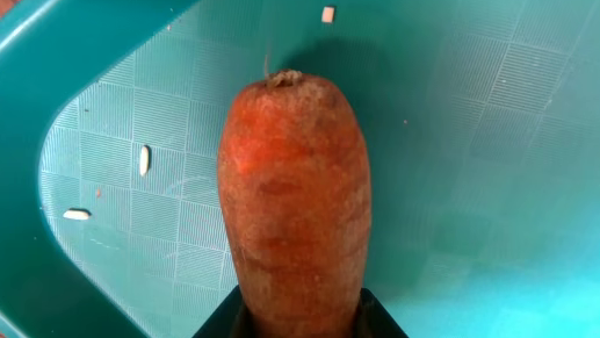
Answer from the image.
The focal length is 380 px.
Input: If I'm looking through this camera, how far away is the surface at (279, 281)? A rough figure will do.
Output: 69 millimetres
Input: Who's farther from the camera here, the surface at (63, 11) or the surface at (366, 297)?
Output: the surface at (366, 297)
Input: Estimate the distance between the camera and the surface at (376, 120). A rough figure will do.
Output: 83 millimetres
Input: How far is the surface at (504, 308) from me, looking through this camera? A rough figure will do.
Output: 101 millimetres
Input: What's the range from the camera to the surface at (174, 306)? A rough figure will do.
Output: 106 millimetres
Input: Say the depth of the surface at (439, 311). A rough figure will do.
Output: 102 millimetres
